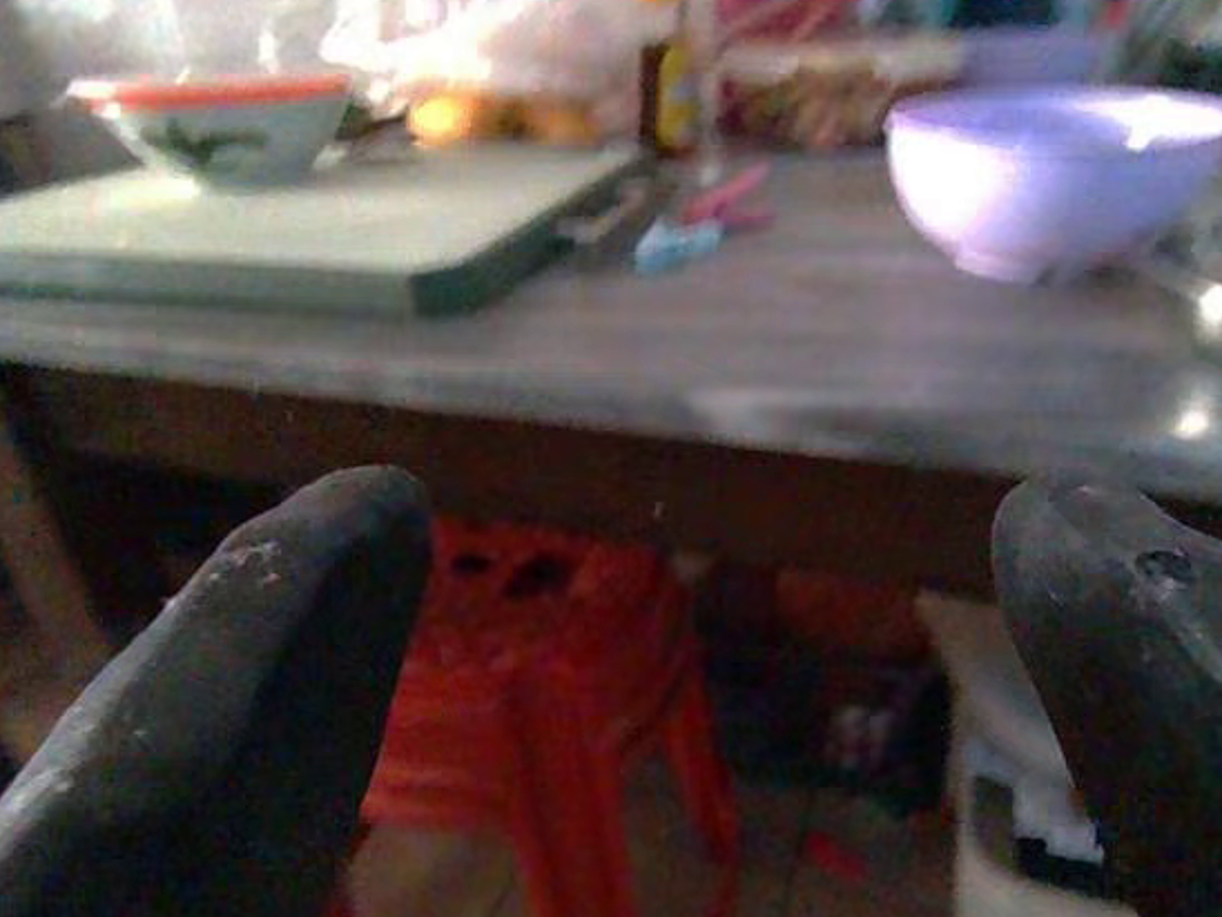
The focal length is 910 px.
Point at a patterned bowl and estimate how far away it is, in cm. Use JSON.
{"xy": [210, 121], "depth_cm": 49.3}
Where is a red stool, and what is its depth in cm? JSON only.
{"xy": [567, 670], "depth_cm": 56.5}
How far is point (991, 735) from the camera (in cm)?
73.2
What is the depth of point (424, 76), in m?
0.62
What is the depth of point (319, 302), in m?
0.39
